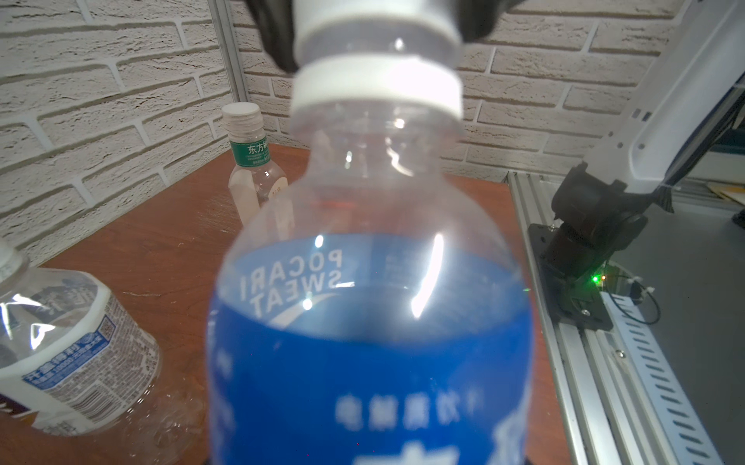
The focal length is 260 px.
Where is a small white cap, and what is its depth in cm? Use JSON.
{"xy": [241, 117], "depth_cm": 27.8}
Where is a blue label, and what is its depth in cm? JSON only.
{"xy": [71, 359], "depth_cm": 13.4}
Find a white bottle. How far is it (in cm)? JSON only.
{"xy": [257, 181], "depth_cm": 32.0}
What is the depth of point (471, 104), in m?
0.581
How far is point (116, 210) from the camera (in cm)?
50.7
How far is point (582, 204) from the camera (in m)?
0.315
